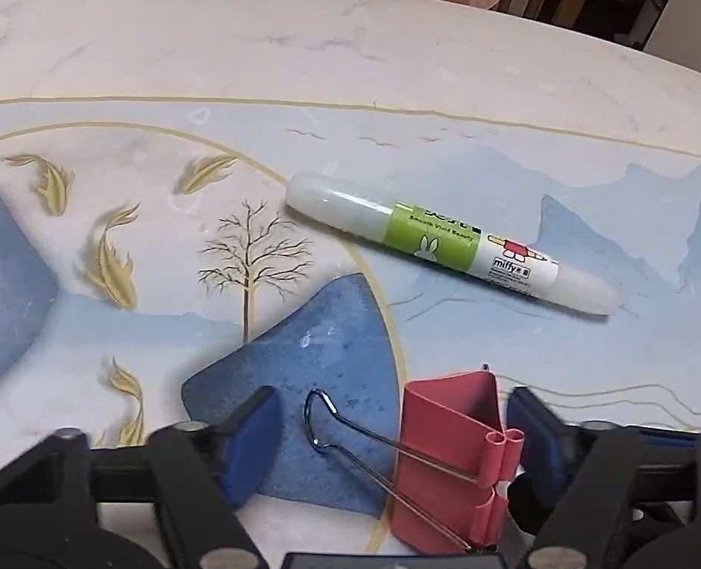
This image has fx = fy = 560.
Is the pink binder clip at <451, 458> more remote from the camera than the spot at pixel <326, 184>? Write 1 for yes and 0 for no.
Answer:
0
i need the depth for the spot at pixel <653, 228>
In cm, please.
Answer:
27.8
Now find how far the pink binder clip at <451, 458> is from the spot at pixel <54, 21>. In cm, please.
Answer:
35.3
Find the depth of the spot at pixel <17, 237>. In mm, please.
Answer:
194
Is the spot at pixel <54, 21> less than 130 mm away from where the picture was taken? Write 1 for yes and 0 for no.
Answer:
0
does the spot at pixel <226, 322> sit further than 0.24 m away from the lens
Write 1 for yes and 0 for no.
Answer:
0
